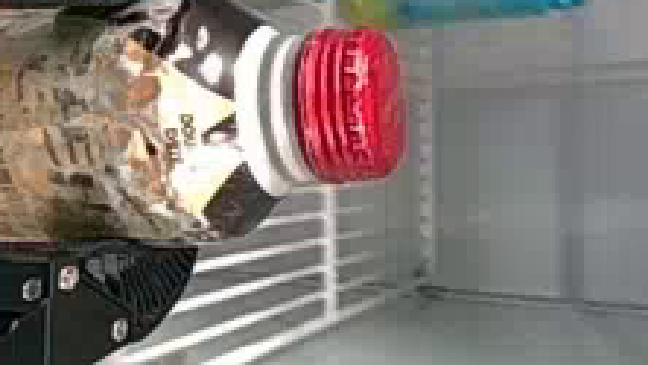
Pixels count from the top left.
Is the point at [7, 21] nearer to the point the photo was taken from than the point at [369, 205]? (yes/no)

Yes.

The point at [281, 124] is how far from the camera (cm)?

14.9 centimetres.

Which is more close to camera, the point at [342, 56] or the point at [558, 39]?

The point at [342, 56].

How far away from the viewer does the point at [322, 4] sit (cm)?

41.0 centimetres.

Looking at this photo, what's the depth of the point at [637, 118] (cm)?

46.8 centimetres.

